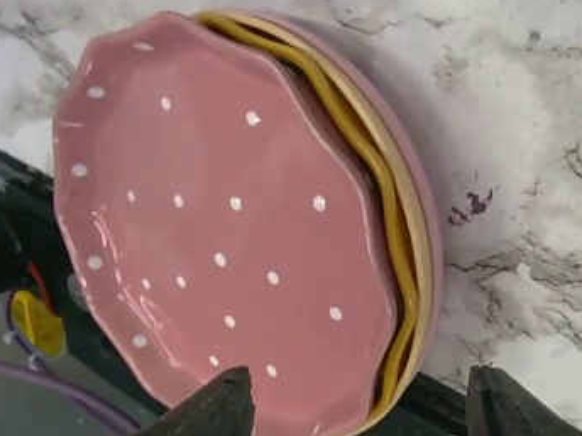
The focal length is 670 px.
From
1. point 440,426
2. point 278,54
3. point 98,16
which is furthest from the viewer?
point 98,16

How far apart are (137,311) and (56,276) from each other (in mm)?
174

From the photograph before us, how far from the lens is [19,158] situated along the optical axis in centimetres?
49.9

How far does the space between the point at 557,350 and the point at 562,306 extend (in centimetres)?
2.1

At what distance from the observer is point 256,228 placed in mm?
286

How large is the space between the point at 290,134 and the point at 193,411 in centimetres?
15.7

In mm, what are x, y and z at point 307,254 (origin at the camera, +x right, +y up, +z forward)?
(7, -15, 270)

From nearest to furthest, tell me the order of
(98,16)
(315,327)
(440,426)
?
1. (315,327)
2. (440,426)
3. (98,16)

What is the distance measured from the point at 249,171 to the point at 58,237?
0.25 meters

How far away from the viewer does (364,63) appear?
0.931ft

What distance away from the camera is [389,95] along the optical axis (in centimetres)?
27.9

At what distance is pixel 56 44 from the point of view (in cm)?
42.6

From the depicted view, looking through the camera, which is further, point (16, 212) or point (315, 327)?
point (16, 212)

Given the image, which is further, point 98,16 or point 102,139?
point 98,16

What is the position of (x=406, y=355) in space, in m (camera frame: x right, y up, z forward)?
(0.046, -0.054, 0.255)

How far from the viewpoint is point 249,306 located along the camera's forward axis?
11.94 inches

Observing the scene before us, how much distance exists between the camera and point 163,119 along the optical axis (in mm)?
302

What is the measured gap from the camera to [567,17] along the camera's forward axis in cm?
22.3

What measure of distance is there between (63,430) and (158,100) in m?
0.41

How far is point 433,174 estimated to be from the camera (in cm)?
27.5

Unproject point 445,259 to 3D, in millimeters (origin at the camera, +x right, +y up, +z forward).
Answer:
(67, -18, 283)

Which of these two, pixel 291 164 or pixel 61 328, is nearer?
pixel 291 164

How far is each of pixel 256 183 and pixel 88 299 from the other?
0.449 ft
